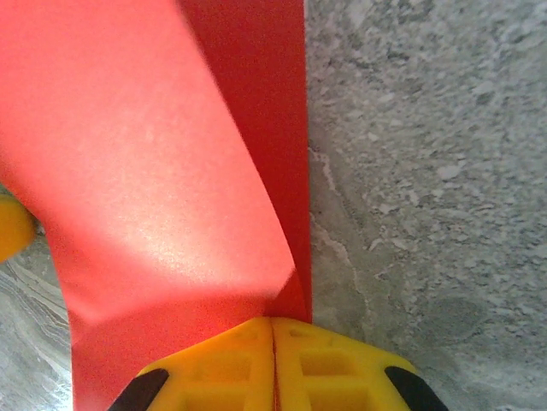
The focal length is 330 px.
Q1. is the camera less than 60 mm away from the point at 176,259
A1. No

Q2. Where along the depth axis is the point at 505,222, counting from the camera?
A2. It's roughly 61 mm from the lens.

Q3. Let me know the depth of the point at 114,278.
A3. It's 110 mm away.

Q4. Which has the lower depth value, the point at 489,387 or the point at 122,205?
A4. Going with the point at 489,387.

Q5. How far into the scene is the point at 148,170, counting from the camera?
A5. Somewhere near 88 mm.

